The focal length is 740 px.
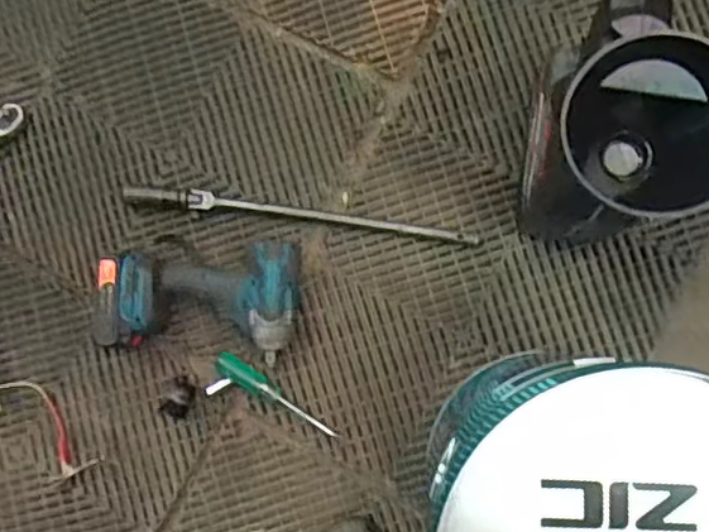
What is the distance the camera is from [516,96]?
915mm

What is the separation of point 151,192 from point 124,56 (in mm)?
186

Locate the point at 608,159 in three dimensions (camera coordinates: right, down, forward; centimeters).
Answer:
(21.4, -8.9, 62.4)

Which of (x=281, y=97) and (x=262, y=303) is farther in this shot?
(x=281, y=97)

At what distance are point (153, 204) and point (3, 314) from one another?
0.242 meters

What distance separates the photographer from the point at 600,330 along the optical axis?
88.2 centimetres

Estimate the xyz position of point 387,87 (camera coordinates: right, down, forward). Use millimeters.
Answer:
(41, -223, 924)

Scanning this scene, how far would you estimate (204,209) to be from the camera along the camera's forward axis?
0.913 meters

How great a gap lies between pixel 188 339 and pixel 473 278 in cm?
36.4

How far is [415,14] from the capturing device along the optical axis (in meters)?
0.930

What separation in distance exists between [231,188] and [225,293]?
0.452ft

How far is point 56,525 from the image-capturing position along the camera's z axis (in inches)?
35.71

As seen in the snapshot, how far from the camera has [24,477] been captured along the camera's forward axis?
0.911 meters

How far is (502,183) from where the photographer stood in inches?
35.57

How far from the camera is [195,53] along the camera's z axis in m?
0.944

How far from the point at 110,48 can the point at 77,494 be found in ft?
1.862

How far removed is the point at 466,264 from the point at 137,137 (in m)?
0.447

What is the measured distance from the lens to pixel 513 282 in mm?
894

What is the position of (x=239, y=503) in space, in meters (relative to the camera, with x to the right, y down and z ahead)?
(-0.142, 0.293, 0.903)
